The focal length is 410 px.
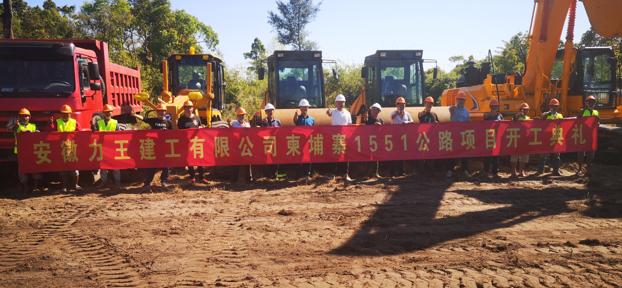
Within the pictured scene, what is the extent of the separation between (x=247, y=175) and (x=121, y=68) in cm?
600

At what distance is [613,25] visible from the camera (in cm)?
797

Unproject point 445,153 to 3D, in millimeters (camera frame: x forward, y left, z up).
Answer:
(9469, -3103, -216)

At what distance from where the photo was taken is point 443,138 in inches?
372

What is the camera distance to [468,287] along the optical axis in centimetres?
413

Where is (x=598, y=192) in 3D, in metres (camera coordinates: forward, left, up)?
(8.21, -5.71, -0.96)

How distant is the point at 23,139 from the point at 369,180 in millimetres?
7131

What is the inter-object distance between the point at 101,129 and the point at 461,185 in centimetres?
774

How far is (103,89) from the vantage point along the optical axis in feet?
34.0

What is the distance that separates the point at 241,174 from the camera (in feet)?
32.6

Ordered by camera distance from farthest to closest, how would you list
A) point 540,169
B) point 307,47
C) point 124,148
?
point 307,47
point 540,169
point 124,148

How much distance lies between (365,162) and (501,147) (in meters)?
3.22

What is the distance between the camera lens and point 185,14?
103ft

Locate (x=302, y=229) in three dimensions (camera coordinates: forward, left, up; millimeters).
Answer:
(6038, 130, -1252)

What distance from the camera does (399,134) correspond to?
932cm

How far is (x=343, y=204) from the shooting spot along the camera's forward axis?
735 cm

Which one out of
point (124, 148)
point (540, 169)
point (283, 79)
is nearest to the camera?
point (124, 148)

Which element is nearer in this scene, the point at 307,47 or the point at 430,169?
the point at 430,169

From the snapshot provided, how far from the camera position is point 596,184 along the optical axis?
8.80 meters

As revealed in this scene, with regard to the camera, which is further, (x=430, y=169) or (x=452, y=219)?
(x=430, y=169)

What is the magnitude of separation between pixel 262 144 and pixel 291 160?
2.38 feet

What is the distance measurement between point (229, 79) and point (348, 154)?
18994 mm

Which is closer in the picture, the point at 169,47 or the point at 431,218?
the point at 431,218
